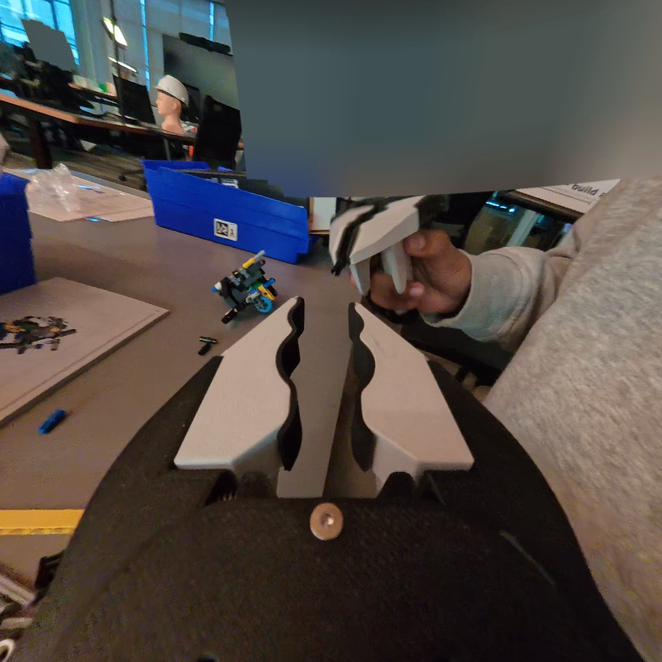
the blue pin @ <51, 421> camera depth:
18 centimetres
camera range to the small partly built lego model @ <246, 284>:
34 centimetres
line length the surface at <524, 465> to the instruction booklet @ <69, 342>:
32 centimetres
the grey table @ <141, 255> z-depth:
41 centimetres
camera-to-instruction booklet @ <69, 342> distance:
24 centimetres
